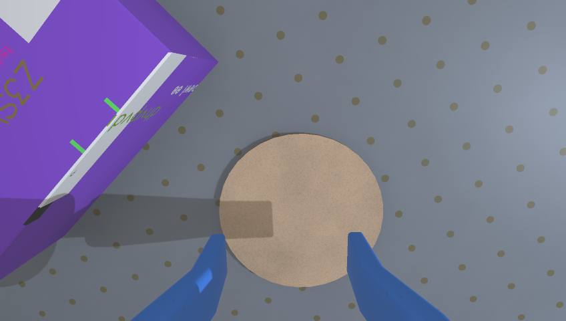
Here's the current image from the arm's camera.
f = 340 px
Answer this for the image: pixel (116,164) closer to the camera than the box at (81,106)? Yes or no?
no

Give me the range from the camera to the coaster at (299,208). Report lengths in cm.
About 20.5cm.

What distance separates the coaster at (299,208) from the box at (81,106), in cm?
About 12.7cm apart.

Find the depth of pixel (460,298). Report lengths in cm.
Maybe 22.0cm.

